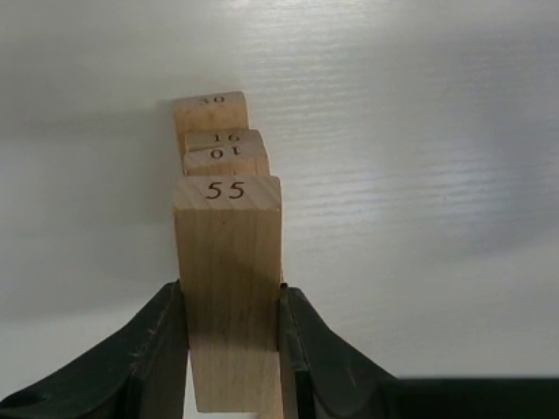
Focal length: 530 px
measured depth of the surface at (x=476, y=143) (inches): 8.3
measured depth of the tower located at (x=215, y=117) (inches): 6.9
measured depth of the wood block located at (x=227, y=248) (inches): 5.2
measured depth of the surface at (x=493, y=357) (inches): 10.4
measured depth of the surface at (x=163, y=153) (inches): 7.5
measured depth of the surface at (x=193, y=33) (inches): 6.9
